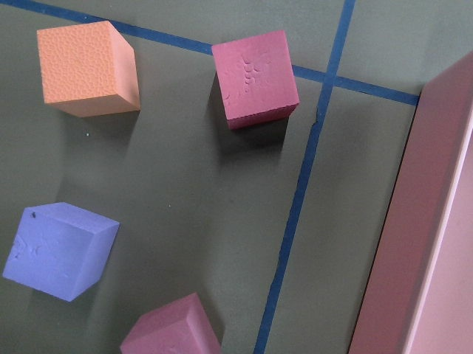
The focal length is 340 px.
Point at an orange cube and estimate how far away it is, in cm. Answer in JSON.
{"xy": [86, 59], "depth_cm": 27.4}
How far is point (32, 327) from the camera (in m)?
0.335
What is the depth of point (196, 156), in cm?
33.2
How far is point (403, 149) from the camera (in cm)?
32.9
